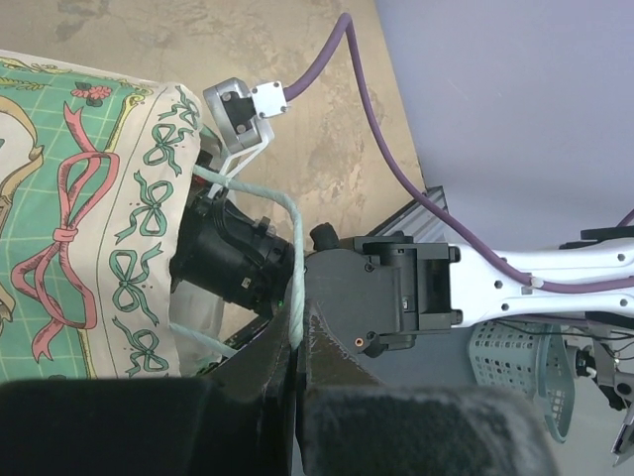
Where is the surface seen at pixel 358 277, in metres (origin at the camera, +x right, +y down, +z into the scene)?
(0.019, 0.019, 0.205)

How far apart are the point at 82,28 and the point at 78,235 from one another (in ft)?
1.16

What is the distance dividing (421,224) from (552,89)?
1.095ft

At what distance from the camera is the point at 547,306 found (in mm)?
283

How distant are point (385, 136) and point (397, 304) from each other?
58.8 centimetres

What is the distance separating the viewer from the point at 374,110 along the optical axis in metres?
0.72

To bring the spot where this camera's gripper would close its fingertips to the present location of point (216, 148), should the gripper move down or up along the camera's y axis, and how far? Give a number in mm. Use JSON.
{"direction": "up", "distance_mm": 84}

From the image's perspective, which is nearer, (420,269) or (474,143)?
(420,269)

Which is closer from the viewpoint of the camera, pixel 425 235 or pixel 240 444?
pixel 240 444

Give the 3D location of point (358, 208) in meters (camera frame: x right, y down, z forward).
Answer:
(0.063, -0.057, 0.678)

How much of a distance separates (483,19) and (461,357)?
2.318 feet

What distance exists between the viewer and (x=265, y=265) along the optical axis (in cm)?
25.2

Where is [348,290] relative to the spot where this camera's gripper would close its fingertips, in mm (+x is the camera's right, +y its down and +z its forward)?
(22, 0, 53)

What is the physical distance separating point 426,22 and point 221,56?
45.1 centimetres

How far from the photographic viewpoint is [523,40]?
0.65 meters

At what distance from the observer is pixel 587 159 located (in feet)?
2.19

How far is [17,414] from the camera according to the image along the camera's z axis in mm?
31

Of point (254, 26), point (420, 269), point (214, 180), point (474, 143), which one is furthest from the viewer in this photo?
point (474, 143)

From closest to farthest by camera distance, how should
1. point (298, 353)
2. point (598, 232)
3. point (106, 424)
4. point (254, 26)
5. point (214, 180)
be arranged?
point (106, 424), point (298, 353), point (214, 180), point (598, 232), point (254, 26)

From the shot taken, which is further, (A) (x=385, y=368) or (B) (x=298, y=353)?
(A) (x=385, y=368)

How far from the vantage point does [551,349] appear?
0.92 m

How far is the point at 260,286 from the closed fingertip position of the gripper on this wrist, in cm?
11.3

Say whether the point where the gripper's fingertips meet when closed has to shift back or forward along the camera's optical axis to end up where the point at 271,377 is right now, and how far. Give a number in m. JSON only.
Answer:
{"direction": "back", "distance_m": 0.072}

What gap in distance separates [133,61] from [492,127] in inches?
24.95

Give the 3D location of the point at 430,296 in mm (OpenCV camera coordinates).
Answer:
(77, 39, 275)

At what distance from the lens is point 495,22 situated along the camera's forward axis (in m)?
0.67

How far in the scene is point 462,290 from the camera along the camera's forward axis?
10.85 inches
